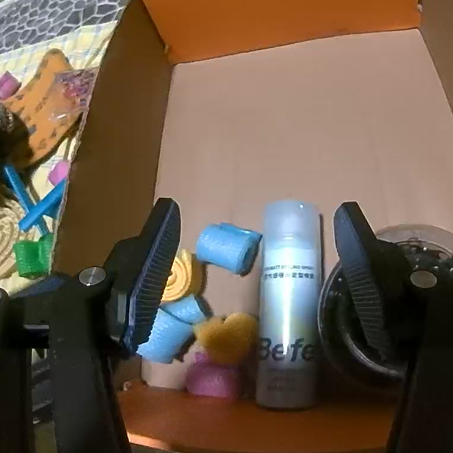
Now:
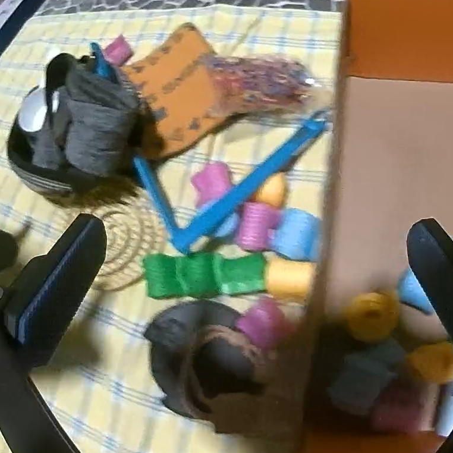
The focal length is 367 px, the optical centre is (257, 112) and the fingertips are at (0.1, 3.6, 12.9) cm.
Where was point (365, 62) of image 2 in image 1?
[182, 48]
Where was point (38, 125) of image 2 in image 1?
out of view
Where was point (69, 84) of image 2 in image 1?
out of view
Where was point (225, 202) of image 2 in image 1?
[58, 190]
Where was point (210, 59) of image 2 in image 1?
[63, 76]
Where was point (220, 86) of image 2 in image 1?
[66, 97]
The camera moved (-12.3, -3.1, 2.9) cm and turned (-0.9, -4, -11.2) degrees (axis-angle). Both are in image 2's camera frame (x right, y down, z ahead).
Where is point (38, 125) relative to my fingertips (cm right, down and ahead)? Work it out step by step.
Match in image 1: out of view, so can't triangulate
Depth by eye ≈ 27.1 cm
Right of the camera ≈ -18.5 cm
Down from the camera ≈ 1.1 cm
From the fingertips = (right, down, depth) − fingertips = (-18.5, 1.1, 27.1) − (0.1, 3.6, 12.9) = (-18.6, -2.5, 14.2) cm
Between the fingers? no
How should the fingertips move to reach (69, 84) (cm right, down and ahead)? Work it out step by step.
Match in image 1: out of view, so can't triangulate
Depth by eye ≈ 25.5 cm
Right of the camera ≈ -14.4 cm
Down from the camera ≈ -2.1 cm
From the fingertips = (right, down, depth) − fingertips = (-14.4, -2.1, 25.5) − (0.1, 3.6, 12.9) = (-14.5, -5.7, 12.6) cm
Between the fingers? no
